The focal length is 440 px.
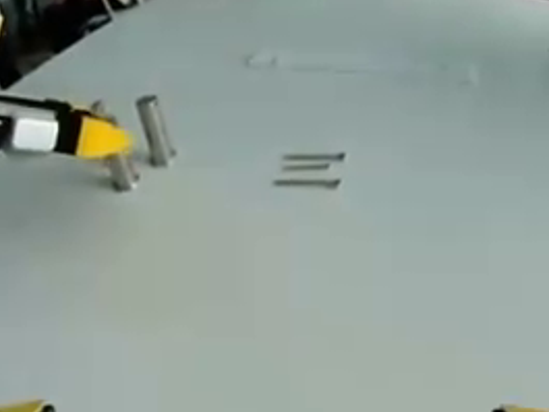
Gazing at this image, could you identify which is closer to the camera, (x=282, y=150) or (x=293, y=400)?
(x=293, y=400)

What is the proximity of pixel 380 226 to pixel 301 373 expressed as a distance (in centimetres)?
12.7

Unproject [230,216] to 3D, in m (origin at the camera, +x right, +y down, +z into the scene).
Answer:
(-0.033, 0.008, 0.332)

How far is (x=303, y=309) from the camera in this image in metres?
0.259

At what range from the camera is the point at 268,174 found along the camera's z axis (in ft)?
1.208

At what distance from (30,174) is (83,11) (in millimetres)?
2692

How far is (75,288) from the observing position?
0.941 ft

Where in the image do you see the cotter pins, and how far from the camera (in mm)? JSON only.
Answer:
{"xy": [318, 166], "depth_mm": 369}

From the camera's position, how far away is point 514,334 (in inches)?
8.86

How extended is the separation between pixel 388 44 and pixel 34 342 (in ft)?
1.875

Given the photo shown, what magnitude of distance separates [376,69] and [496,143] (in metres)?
0.200

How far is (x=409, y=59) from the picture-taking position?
54.1cm

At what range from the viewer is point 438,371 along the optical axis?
0.708 ft

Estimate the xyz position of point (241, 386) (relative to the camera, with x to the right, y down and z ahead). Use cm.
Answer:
(-1.7, 9.7, 22.3)

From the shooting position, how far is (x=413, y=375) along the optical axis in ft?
0.710

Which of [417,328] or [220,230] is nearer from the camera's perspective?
[417,328]

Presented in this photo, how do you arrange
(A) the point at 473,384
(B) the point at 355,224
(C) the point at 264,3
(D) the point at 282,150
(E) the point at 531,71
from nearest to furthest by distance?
(A) the point at 473,384, (B) the point at 355,224, (D) the point at 282,150, (E) the point at 531,71, (C) the point at 264,3

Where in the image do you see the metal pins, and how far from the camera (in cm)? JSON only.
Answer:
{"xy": [156, 127], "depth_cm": 37.4}

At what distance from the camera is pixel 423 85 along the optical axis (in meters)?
0.477
